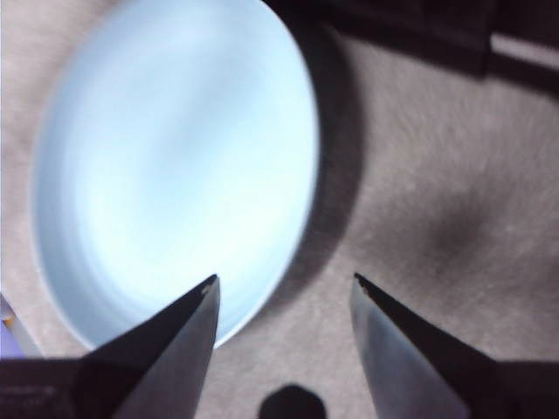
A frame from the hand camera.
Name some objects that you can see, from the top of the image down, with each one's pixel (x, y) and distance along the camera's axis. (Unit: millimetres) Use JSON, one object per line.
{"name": "black plastic object", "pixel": [516, 40], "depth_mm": 132}
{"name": "light blue bowl", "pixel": [178, 147], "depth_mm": 230}

